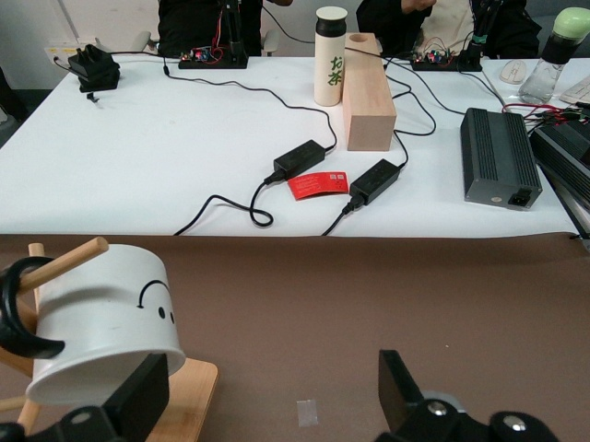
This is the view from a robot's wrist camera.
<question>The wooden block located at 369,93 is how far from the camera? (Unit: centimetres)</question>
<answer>78.0 centimetres.</answer>
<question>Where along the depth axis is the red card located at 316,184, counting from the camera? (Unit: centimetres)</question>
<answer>71.2 centimetres.</answer>
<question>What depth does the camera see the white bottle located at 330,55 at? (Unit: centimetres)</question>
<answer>81.5 centimetres.</answer>
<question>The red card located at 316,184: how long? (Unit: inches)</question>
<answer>4.6 inches.</answer>
